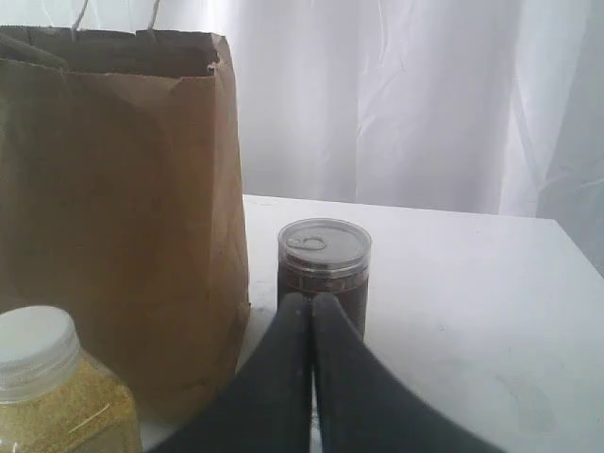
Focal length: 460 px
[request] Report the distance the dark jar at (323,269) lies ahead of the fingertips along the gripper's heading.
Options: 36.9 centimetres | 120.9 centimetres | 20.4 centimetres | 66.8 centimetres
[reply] 20.4 centimetres
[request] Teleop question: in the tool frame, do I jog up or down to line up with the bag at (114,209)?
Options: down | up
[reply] down
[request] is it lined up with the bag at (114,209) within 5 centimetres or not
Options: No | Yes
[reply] No
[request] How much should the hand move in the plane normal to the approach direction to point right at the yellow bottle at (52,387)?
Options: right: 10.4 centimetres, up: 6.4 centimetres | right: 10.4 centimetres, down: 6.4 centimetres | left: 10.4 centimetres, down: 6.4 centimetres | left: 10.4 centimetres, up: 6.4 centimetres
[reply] left: 10.4 centimetres, down: 6.4 centimetres
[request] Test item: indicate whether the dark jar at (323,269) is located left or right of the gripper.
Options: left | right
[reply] right
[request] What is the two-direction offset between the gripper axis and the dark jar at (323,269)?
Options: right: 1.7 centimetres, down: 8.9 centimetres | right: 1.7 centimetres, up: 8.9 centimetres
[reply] right: 1.7 centimetres, down: 8.9 centimetres
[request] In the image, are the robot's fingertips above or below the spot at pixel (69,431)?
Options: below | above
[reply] above
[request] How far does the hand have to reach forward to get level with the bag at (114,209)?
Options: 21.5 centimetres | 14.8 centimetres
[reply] 14.8 centimetres
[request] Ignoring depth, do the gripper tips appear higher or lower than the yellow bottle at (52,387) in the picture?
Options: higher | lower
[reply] higher
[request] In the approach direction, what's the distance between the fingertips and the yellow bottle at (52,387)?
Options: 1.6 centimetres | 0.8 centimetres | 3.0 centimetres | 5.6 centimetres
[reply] 5.6 centimetres
